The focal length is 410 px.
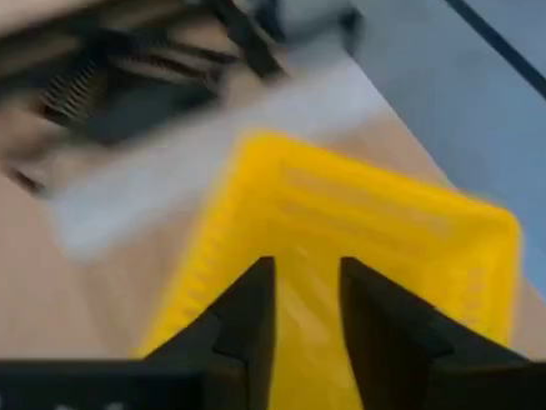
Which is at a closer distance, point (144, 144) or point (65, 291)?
point (65, 291)

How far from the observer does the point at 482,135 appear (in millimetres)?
1361

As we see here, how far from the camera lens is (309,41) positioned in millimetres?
452

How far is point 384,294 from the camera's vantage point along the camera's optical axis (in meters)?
0.080

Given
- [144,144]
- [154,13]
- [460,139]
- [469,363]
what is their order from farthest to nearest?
1. [460,139]
2. [154,13]
3. [144,144]
4. [469,363]

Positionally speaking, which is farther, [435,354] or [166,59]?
[166,59]

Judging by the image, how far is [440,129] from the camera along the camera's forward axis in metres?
1.364

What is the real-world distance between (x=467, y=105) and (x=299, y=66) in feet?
3.883

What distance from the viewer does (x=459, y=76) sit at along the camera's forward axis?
57.32 inches

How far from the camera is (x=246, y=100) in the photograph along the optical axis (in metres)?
0.420

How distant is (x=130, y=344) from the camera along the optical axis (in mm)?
321

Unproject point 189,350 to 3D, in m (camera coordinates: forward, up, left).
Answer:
(0.059, -0.021, 0.012)

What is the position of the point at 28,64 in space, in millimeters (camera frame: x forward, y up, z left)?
(429, 152, 264)

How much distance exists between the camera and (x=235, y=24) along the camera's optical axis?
1.469 feet

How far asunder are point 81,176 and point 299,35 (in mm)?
275

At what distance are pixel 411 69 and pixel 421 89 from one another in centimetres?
9.3

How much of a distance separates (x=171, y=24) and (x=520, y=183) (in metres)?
1.247

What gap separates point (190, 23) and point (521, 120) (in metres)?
1.332

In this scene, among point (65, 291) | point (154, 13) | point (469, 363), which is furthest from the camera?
point (154, 13)

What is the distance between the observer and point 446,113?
54.74 inches

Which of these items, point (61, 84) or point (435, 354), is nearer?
point (435, 354)

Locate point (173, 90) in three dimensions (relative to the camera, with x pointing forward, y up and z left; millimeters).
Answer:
(420, 119, 104)
